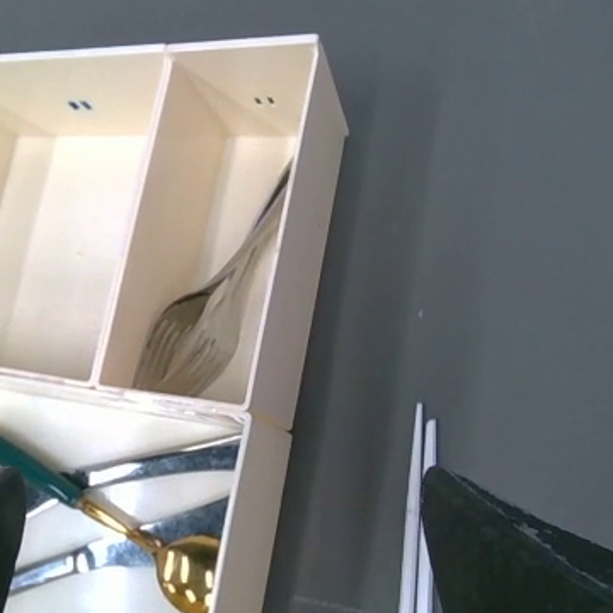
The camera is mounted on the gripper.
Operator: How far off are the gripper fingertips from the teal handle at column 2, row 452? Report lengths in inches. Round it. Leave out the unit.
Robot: 10
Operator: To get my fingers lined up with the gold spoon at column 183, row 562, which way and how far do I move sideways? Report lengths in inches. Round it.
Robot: left: 1
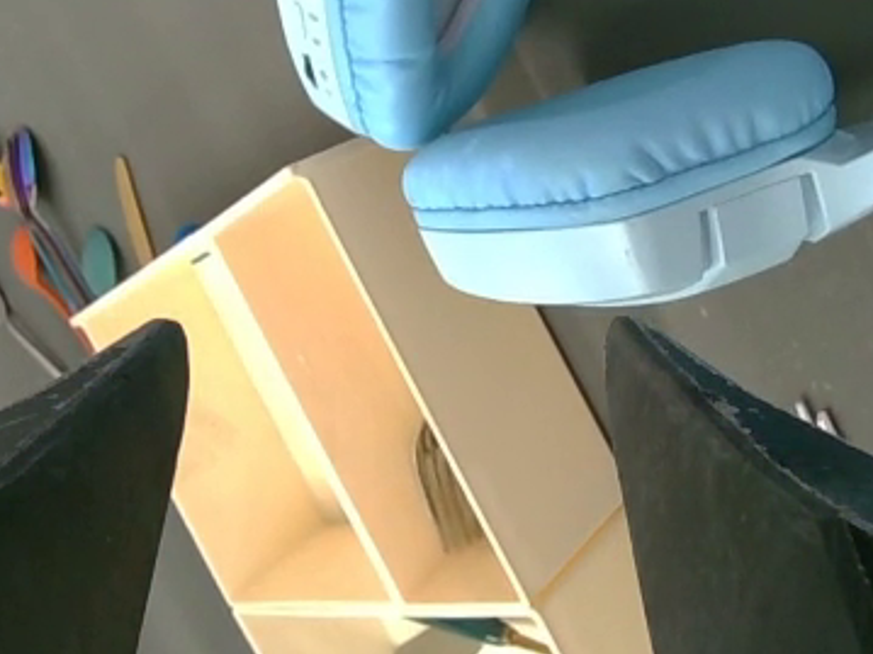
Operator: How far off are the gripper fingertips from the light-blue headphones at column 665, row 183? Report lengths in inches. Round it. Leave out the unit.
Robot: 3
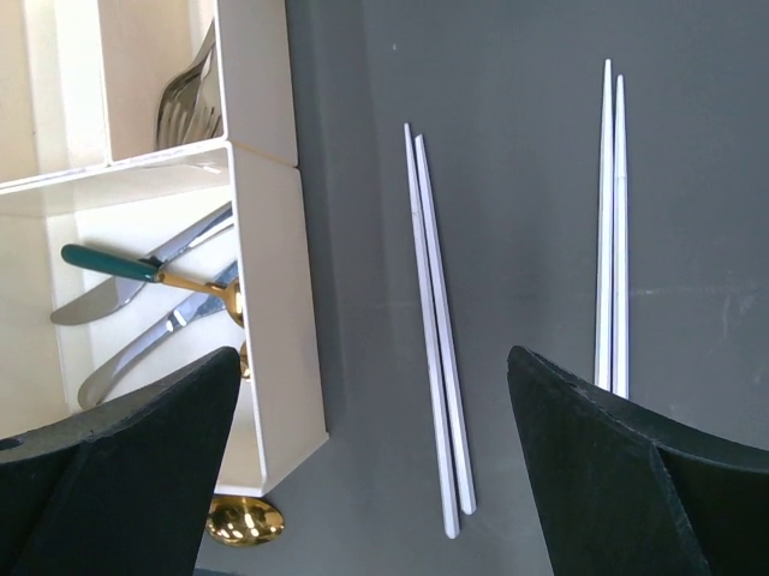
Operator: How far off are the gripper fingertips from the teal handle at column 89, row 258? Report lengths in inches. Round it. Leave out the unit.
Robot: 10
